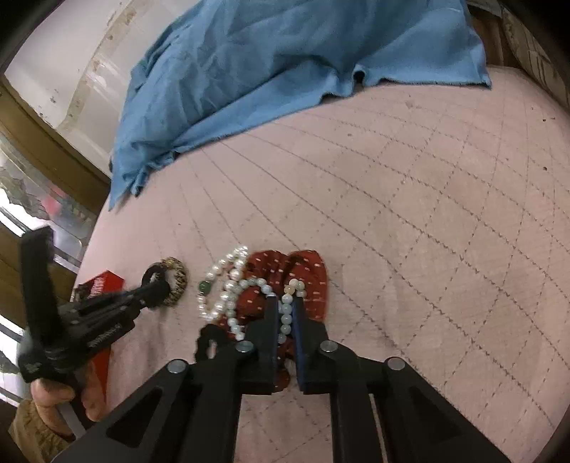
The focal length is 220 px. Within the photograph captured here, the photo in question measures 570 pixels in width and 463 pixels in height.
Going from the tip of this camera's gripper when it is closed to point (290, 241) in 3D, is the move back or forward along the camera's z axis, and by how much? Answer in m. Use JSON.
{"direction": "forward", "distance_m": 0.042}

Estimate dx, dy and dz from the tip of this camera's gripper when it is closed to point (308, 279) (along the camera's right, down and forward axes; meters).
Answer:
(0.015, -0.016, 0.000)

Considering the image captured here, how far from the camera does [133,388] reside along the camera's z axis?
0.567 feet

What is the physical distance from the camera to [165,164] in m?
0.459

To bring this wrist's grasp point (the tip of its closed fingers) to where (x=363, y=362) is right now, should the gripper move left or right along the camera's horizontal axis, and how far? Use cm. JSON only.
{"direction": "right", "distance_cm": 3.0}

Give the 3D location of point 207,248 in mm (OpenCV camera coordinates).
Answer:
(-76, 2, 217)

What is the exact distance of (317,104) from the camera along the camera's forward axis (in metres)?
0.261

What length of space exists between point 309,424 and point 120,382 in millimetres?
255

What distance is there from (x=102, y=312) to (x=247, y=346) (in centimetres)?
14.8

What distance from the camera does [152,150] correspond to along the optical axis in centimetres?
44.9

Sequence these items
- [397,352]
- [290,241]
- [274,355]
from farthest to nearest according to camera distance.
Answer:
[290,241], [397,352], [274,355]

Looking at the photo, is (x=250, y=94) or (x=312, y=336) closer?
(x=312, y=336)

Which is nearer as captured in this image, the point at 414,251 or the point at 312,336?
the point at 312,336

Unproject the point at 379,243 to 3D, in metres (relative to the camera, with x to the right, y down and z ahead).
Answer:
(0.065, -0.002, 0.135)

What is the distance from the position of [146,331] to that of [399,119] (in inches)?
14.38

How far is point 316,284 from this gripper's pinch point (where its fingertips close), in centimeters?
2.4

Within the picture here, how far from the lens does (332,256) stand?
148mm

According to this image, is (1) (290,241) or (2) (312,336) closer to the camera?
(2) (312,336)

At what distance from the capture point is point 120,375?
0.194 m

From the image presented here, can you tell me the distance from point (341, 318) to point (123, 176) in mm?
698

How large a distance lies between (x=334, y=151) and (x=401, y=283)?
142mm

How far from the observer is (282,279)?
0.445ft

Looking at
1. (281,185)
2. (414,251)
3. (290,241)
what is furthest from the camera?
(281,185)

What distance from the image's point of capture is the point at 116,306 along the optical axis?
0.145 meters

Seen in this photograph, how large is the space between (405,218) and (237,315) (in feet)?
0.426

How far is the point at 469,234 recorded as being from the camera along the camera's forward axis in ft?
0.336

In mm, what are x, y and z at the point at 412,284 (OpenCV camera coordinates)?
(78, 23, 112)
